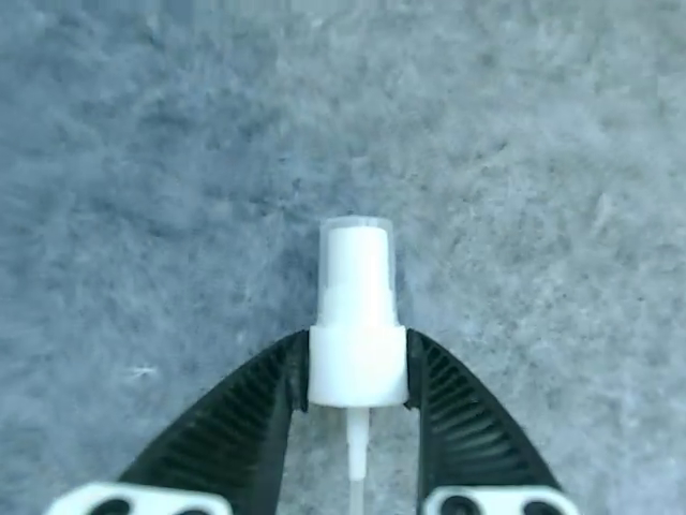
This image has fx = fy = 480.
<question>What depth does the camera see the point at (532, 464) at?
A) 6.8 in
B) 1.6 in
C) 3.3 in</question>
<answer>C</answer>
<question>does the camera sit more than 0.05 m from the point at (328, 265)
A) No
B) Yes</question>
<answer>B</answer>
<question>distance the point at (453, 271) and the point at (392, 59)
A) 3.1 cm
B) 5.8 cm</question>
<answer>B</answer>
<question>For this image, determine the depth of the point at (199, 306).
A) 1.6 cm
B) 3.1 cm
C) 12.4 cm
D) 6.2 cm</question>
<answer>C</answer>
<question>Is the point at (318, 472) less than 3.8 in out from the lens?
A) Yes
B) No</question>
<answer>B</answer>
